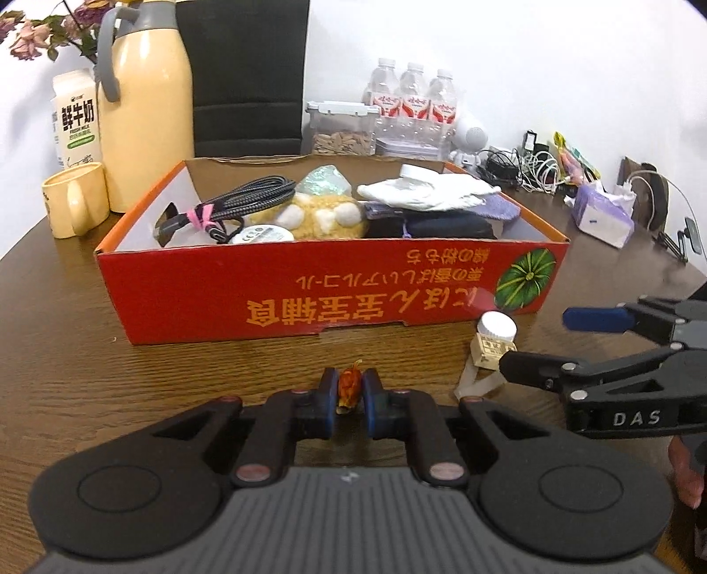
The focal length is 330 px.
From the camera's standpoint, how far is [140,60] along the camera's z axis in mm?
260

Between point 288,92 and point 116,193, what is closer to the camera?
point 116,193

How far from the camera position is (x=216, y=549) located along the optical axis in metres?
0.036

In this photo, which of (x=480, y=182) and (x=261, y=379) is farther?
(x=480, y=182)

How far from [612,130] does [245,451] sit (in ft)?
3.997

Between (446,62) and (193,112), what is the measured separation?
516 mm

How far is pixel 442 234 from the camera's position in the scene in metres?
0.231

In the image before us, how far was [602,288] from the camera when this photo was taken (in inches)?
12.43

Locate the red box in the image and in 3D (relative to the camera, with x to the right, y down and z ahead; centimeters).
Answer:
(309, 292), at (-2.4, -0.2, 18.9)

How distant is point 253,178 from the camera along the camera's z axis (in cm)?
35.4

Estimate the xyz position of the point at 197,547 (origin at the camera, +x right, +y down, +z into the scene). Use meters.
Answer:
(-0.024, 0.039, 0.036)

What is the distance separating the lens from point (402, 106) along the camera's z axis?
1.841 feet

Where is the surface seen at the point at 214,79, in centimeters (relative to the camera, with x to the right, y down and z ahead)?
(-21.9, -34.5, 41.2)

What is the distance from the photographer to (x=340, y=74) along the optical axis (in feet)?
1.776

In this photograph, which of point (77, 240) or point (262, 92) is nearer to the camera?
point (77, 240)

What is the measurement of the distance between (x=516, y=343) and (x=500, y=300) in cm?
3.6

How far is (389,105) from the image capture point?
1.816ft

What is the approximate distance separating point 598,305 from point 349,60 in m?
0.593

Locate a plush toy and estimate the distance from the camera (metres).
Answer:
(323, 217), 0.267 metres
